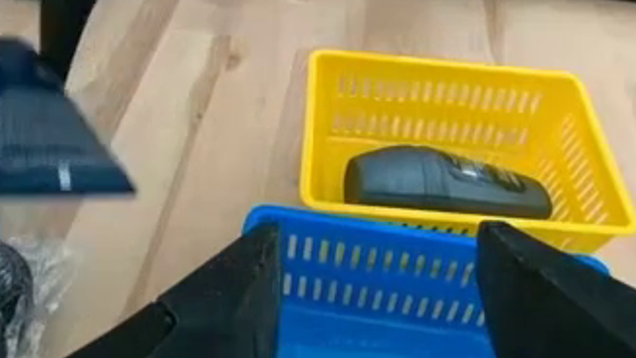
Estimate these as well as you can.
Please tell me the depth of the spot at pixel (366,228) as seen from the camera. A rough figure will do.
Its depth is about 27 centimeters.

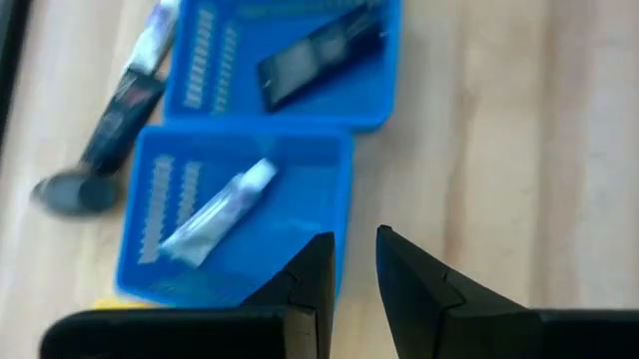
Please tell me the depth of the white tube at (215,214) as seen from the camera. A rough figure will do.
Its depth is about 23 centimeters.

